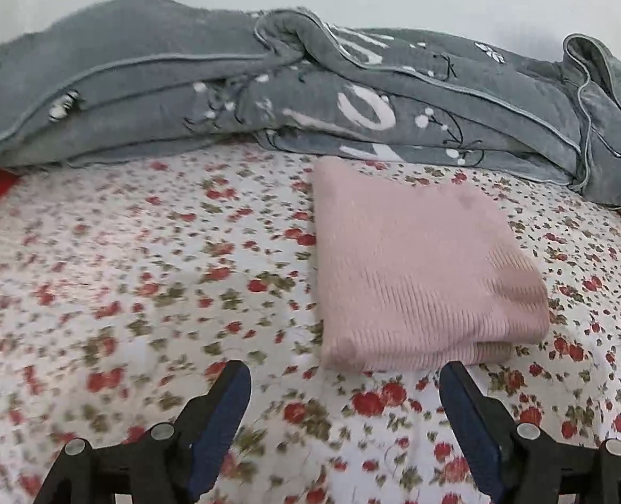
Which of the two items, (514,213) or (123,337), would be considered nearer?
(123,337)

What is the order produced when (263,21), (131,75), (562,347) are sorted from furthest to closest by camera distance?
(263,21) > (131,75) > (562,347)

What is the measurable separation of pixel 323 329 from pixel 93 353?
0.702 ft

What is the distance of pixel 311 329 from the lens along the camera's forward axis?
10.58 inches

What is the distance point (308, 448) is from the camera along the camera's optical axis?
0.192 meters

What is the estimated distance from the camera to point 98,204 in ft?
1.387

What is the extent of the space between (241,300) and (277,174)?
240mm

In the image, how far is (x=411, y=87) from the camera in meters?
0.471

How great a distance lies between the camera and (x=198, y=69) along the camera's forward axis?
0.443 m

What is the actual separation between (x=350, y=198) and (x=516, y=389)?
9.96 inches

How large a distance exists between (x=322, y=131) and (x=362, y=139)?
66mm

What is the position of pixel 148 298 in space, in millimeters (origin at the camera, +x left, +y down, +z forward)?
(158, 42, 289)

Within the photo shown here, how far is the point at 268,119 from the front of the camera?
0.488 metres

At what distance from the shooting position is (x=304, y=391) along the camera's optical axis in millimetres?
223

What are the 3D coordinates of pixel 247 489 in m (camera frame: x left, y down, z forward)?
(0.046, 0.154, 0.171)

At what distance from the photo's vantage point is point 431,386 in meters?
0.225

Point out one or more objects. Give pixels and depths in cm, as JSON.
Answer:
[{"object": "floral bedsheet", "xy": [137, 295], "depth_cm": 29.2}, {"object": "rumpled grey blanket", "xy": [296, 97], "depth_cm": 46.1}, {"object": "pink ribbed knit garment", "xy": [419, 273], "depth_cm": 25.6}]
